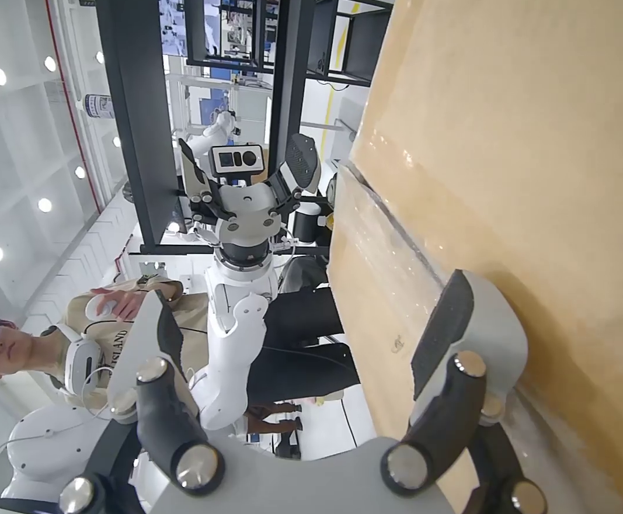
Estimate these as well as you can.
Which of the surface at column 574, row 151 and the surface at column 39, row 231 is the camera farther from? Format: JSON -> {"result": "surface at column 39, row 231"}
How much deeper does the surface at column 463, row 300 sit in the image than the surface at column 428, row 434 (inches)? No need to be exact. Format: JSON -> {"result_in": 1}
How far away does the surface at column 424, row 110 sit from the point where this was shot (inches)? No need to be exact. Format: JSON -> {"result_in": 5}
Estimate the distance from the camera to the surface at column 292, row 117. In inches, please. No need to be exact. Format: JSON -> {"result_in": 22}
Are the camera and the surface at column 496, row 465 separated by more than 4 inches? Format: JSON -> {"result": false}
